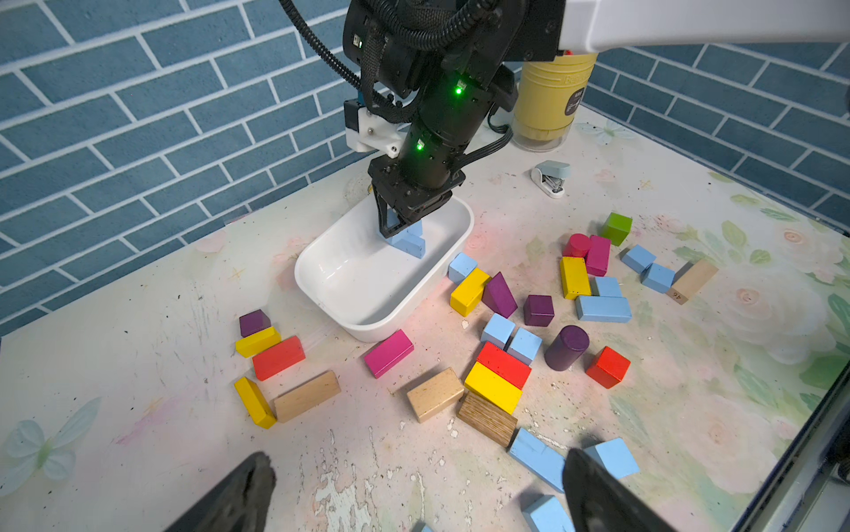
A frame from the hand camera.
Which way to the white tray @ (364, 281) from the tool tip, left or right? To grasp the white tray, the jaws have to slide left.
Check whether the pink brick @ (396, 346) sits less than 0.62m away from the jaw tips. yes
Is the gripper going to be short of the white tray even after moving 0.8m in the direction it points? no
